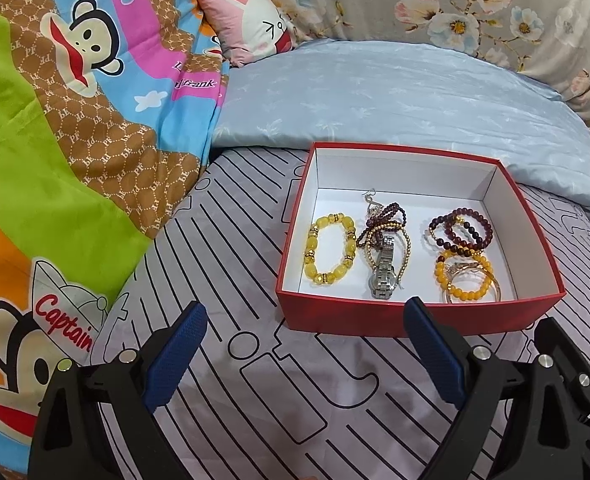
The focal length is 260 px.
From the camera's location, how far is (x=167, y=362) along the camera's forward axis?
0.071 meters

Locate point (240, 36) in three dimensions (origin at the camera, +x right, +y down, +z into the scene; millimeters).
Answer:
(-178, -636, 614)

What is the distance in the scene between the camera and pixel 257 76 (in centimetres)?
55.6

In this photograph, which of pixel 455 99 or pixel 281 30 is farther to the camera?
pixel 281 30

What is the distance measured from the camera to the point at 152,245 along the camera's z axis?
27.8 cm

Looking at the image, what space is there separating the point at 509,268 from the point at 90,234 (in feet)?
1.509

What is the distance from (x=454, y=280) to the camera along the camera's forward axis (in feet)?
0.682

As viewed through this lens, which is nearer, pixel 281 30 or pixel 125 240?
pixel 125 240

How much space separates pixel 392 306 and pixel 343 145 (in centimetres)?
18.7

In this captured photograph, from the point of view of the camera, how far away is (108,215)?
26.2cm

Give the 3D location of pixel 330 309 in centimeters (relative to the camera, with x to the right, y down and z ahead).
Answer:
(2.2, 4.4, 15.8)

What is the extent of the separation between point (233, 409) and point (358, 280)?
153 millimetres

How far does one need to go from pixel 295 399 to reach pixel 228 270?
0.135 m

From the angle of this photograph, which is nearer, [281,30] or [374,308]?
[374,308]

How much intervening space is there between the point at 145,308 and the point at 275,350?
13.8 cm

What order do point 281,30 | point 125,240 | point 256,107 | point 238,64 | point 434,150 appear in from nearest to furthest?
1. point 434,150
2. point 125,240
3. point 256,107
4. point 238,64
5. point 281,30

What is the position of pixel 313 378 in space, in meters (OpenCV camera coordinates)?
(0.013, 0.105, 0.175)

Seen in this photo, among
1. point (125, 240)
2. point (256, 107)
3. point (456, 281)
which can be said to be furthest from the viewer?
point (256, 107)

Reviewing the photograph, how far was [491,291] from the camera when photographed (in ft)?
0.633

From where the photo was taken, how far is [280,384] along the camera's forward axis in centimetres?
17.4

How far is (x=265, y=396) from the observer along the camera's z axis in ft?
0.552

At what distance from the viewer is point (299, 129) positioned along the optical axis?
1.132 feet

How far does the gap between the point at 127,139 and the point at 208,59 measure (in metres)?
0.376
